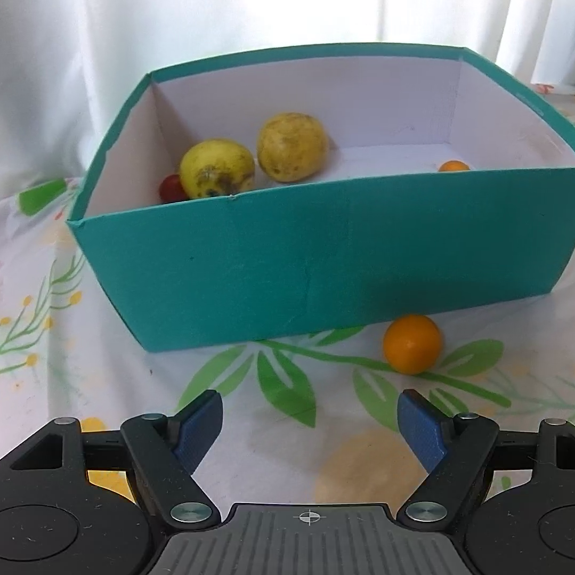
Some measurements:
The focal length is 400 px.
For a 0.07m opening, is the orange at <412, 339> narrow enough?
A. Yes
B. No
A
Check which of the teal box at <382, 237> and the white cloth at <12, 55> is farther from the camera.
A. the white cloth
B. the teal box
A
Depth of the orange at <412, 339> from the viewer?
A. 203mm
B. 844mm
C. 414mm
A
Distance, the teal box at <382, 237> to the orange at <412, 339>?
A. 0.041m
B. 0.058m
B
